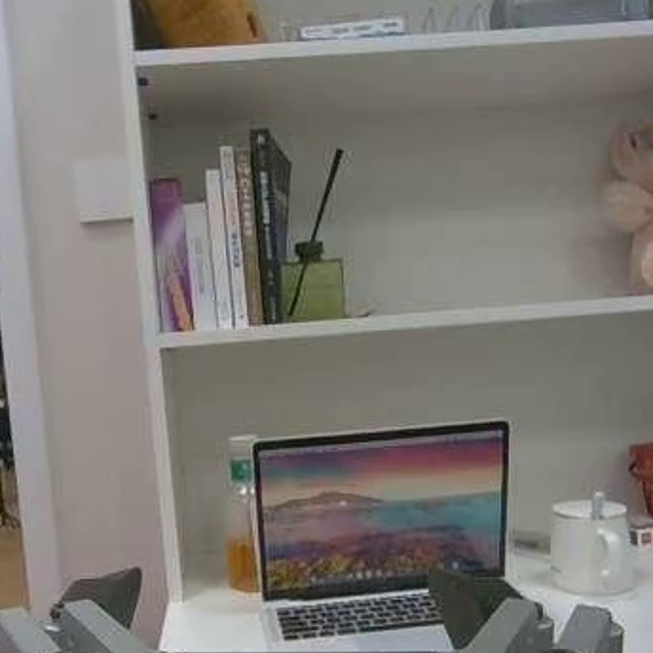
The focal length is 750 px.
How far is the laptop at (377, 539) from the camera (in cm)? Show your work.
True size ≈ 29.8 cm
Endpoints: (258, 544), (505, 534)
Size in pixels = sqrt((505 - 258)^2 + (544 - 534)^2) = 247 px
Distance = focal length * true size / size in pixels = 750 * 29.8 / 247 = 90.5 cm
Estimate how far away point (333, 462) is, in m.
0.855
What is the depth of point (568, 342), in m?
1.197
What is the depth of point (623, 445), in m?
1.214
